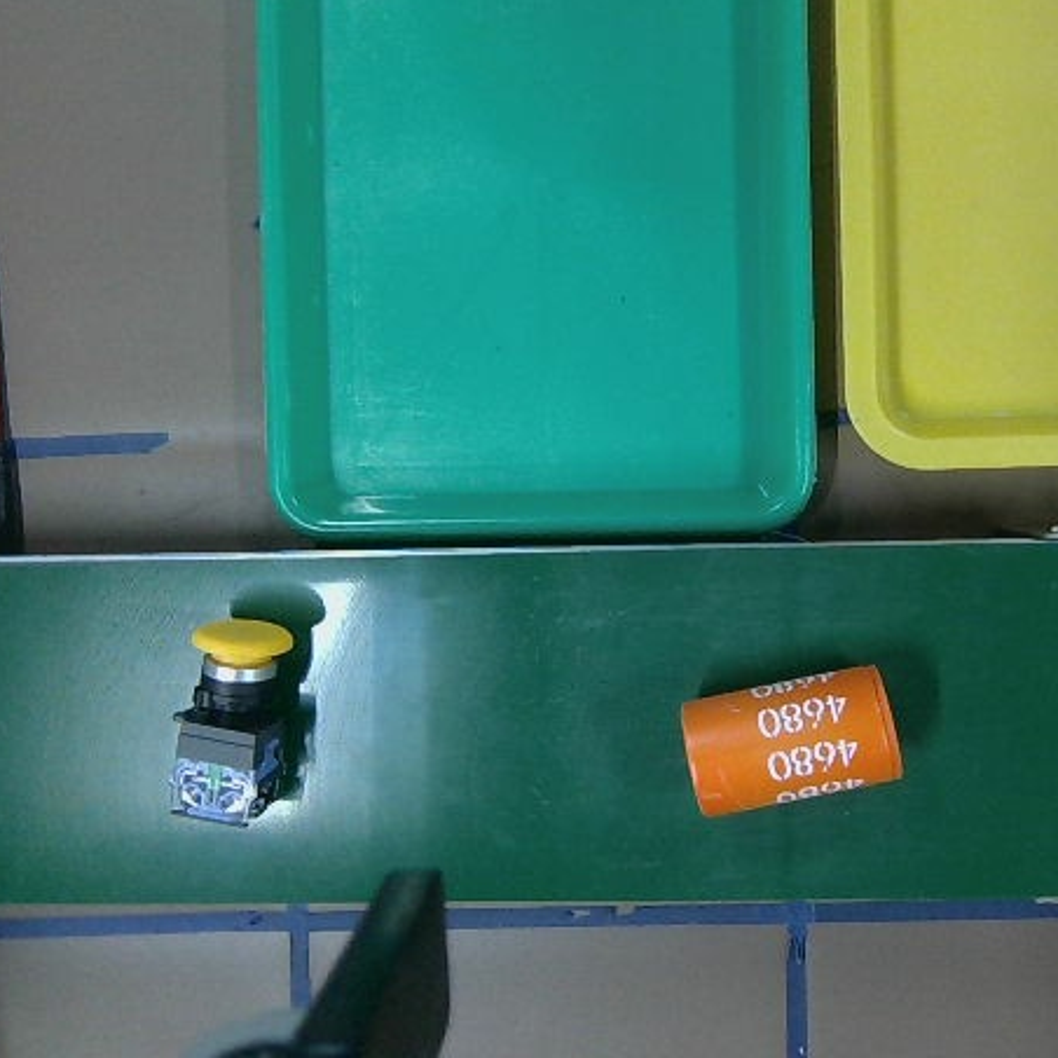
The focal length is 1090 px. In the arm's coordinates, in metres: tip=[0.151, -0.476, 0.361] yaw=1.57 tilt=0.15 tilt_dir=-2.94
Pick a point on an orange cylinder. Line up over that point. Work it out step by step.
Orange cylinder: pixel (815, 736)
Going straight down, the gripper lands at: (742, 657)
Offset right in the picture ≈ 0.028 m
Offset up in the picture ≈ -0.029 m
Picture right, in the arm's axes = (cos(yaw), sin(yaw)) = (cos(1.57), sin(1.57)) = (0.001, 1.000)
Picture up, in the arm's axes = (-sin(yaw), cos(yaw)) = (-1.000, 0.001)
Move = offset right × picture right + offset up × picture up = 0.028 × (0.001, 1.000) + (-0.029) × (-1.000, 0.001) = (0.029, 0.028) m
New position = tip + move = (0.151, -0.476) + (0.029, 0.028) = (0.180, -0.448) m
Length of the move = √(0.029² + 0.028²) = 0.040 m
Lined up to begin with (within 0.02 m)? 0.040 ≥ 0.02, so no
